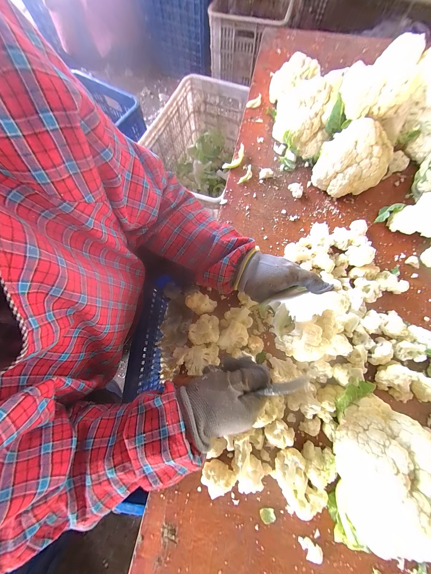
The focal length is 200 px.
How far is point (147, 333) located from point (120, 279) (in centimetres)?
30.7

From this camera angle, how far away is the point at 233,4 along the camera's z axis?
42.75 inches

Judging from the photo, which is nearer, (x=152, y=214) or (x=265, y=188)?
(x=152, y=214)

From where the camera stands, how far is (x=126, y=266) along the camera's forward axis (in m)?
0.290

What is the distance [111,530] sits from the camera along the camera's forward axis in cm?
59.9

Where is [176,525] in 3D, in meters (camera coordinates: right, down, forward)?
(-0.059, 0.361, 0.304)

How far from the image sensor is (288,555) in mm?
294

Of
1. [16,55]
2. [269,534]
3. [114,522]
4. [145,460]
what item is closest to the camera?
[16,55]

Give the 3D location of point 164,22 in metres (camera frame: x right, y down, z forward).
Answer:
(-0.256, -1.336, 1.010)

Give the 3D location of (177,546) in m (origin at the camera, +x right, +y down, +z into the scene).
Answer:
(-0.057, 0.384, 0.297)

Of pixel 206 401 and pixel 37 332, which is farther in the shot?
pixel 206 401

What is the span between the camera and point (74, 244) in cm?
21.6

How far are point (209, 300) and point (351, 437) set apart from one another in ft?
0.942

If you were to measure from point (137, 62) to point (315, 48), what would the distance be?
3.650ft

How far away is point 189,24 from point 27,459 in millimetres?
1622

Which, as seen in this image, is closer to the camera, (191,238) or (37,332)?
(37,332)

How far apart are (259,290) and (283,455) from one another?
261mm

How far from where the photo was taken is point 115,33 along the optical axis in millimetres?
1121

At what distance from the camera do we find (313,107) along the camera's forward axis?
18.07 inches

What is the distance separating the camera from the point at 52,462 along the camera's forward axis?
6.81 inches

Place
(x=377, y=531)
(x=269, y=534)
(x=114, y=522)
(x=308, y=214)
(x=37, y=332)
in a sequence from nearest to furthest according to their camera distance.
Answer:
(x=37, y=332) → (x=377, y=531) → (x=269, y=534) → (x=308, y=214) → (x=114, y=522)

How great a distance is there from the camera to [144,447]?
0.188 m

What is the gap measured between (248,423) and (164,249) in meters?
0.261
